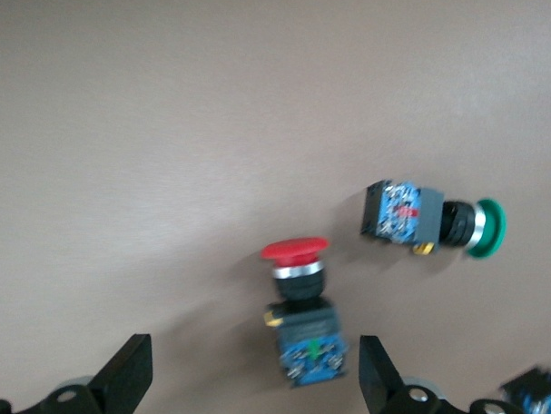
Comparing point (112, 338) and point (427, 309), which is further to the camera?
point (427, 309)

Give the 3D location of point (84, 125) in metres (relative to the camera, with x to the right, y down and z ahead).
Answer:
(-0.119, -0.051, 0.220)

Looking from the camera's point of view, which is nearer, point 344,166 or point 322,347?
point 322,347

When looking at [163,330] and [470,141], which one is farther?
[470,141]

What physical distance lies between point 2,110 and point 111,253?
0.110 meters

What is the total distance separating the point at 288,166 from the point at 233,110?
5.2 cm

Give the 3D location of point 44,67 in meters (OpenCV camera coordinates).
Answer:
(-0.145, -0.087, 0.220)

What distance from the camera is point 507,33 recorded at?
264 mm

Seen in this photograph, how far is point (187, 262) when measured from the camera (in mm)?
221

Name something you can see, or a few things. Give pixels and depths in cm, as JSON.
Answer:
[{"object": "green button", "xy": [435, 219], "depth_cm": 21.7}, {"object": "red button", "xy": [302, 310], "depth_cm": 20.3}]

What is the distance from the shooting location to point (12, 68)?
218 millimetres

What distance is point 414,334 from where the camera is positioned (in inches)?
9.25

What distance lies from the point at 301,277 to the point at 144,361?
0.310 ft

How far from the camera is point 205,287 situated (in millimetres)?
221

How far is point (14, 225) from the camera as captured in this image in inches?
8.30

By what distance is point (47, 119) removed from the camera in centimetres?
21.8

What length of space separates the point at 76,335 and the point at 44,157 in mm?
110

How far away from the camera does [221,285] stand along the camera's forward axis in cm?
22.2
